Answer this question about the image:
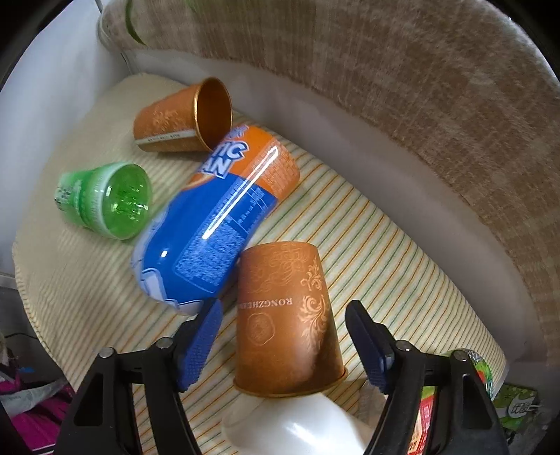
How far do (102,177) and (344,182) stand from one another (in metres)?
0.196

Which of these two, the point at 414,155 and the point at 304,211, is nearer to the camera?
the point at 414,155

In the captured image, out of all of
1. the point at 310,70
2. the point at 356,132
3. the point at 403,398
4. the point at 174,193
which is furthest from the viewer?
the point at 174,193

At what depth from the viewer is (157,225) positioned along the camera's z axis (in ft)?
0.349

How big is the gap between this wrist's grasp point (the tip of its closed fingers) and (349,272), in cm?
6.0

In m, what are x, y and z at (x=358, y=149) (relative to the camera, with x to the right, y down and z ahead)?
(0.064, -0.074, 0.158)

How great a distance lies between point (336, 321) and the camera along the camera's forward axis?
14.9 centimetres

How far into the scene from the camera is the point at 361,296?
15.5cm

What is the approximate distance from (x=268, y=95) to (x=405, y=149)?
0.128 m

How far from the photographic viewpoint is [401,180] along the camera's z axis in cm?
15.0

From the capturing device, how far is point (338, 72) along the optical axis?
104 mm

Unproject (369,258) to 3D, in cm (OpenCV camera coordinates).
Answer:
(7.0, 1.4, 16.2)

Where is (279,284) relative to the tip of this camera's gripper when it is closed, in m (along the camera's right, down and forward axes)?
(-0.002, -0.015, -0.025)

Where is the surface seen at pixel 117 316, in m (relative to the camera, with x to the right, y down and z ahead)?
(-0.148, 0.069, 0.144)

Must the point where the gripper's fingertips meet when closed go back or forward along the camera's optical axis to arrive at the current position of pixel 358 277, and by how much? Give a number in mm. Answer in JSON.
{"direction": "forward", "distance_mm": 29}

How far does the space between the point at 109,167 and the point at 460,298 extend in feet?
1.056

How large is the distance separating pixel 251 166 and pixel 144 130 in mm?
120

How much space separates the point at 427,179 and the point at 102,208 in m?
0.236

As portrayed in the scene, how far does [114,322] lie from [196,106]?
0.641ft

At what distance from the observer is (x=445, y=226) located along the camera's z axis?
14.7 cm

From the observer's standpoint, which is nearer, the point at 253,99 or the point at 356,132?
the point at 356,132

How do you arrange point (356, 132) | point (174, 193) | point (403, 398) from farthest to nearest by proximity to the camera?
point (174, 193)
point (356, 132)
point (403, 398)

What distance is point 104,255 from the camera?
15.6cm

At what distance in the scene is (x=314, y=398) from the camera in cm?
9.7

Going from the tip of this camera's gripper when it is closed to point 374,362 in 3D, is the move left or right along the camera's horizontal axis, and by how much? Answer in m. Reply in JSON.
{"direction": "right", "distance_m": 0.035}

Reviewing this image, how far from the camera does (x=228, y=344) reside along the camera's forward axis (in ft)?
0.469
